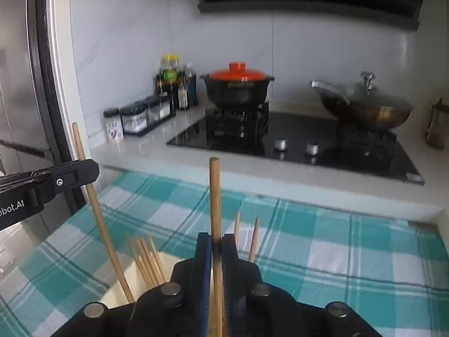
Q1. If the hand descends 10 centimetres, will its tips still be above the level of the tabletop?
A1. Yes.

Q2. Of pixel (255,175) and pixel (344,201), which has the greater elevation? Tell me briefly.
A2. Pixel (255,175) is higher.

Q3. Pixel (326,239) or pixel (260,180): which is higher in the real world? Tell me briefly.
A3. Pixel (260,180) is higher.

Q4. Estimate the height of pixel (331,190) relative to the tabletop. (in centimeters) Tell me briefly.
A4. Its height is 4.9 centimetres.

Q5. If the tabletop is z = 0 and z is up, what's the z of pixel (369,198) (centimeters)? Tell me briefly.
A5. Its height is 4.7 centimetres.

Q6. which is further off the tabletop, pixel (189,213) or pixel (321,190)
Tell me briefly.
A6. Pixel (321,190) is higher.

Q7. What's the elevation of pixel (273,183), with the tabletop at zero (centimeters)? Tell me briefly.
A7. It's 4.3 centimetres up.

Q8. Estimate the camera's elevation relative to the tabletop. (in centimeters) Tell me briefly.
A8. It's 35.1 centimetres up.

